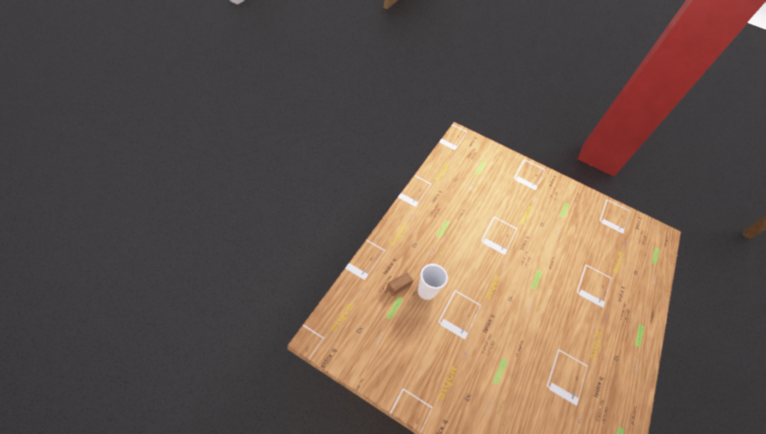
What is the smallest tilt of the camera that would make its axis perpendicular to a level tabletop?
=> 36 deg
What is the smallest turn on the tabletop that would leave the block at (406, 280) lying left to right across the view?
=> 35 deg
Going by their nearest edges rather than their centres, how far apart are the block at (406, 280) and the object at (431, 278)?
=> 17 mm
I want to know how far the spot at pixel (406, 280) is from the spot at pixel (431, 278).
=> 67 mm
